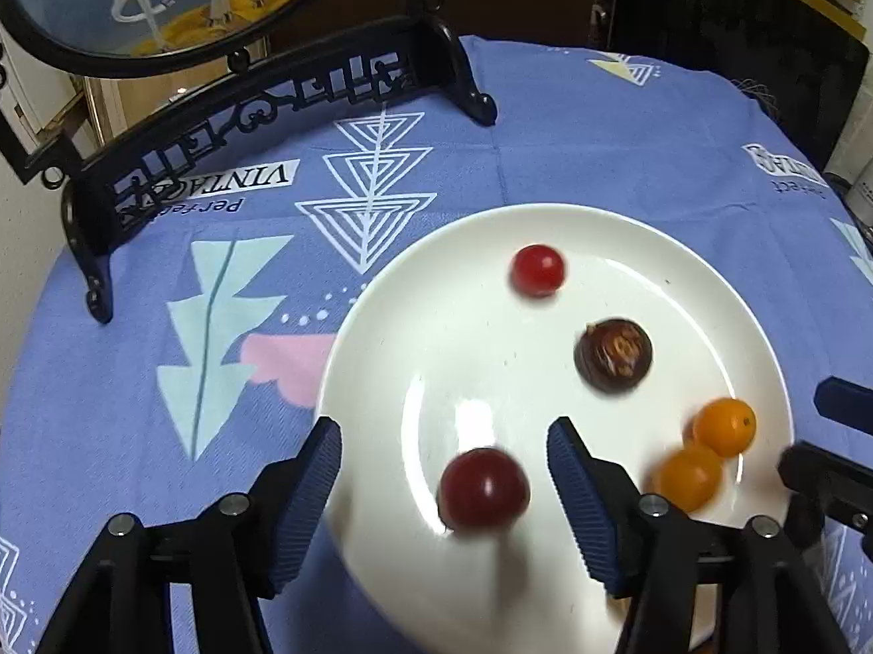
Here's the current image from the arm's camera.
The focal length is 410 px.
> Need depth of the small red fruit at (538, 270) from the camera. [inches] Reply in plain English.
I'd estimate 8.4 inches.
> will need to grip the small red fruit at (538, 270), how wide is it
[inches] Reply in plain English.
Looks like 1.2 inches.
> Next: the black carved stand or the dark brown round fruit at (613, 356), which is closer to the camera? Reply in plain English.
Pretty sure it's the dark brown round fruit.
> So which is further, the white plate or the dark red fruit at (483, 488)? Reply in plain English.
The white plate is the farther one.
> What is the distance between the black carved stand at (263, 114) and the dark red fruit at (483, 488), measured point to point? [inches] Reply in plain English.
Just about 12.8 inches.
